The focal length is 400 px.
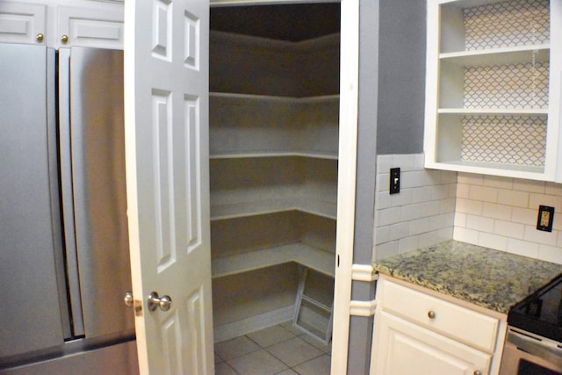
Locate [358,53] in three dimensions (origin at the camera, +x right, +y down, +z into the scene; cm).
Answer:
(33, -57, 170)

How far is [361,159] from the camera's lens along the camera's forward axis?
5.76ft

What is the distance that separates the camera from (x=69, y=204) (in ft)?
5.44

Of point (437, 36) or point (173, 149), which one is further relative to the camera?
point (437, 36)

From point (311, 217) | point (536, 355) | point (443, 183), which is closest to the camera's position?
point (536, 355)

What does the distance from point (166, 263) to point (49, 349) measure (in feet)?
2.44

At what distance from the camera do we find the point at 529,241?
1.93 metres

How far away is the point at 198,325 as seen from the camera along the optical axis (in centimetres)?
179

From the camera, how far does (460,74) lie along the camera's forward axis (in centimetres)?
206

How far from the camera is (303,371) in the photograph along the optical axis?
8.43 ft

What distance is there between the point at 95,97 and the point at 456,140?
5.78ft

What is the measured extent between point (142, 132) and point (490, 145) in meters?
1.68

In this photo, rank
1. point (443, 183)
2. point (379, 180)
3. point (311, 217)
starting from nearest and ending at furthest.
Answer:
point (379, 180) → point (443, 183) → point (311, 217)

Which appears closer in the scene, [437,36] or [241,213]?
[437,36]

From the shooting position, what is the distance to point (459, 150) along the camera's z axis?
2131mm

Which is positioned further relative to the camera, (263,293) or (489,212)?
(263,293)

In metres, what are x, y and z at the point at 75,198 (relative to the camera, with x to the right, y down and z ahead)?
(-0.86, 0.04, 1.66)

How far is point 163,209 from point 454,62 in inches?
61.4

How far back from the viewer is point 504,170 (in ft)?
5.67

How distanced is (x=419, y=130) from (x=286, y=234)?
1.63m

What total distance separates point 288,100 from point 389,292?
5.64 feet

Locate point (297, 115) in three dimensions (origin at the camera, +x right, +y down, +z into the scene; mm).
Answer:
(133, -589, 3248)

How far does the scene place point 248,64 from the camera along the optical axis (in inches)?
119
